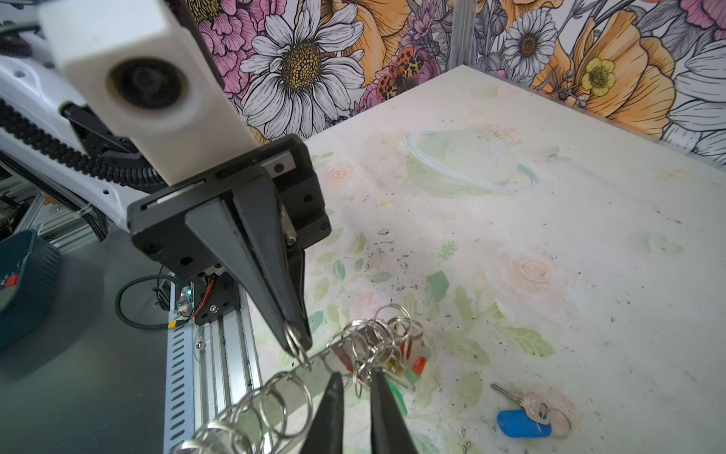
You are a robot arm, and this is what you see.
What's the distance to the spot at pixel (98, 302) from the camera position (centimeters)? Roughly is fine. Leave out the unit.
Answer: 47
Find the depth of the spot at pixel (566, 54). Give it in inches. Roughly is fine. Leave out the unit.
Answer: 20
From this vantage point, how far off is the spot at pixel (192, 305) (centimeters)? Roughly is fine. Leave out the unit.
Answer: 42
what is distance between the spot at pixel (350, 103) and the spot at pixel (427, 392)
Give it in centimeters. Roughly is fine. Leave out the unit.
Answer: 67
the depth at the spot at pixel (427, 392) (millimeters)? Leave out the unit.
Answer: 286
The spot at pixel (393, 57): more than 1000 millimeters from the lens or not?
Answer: Nope
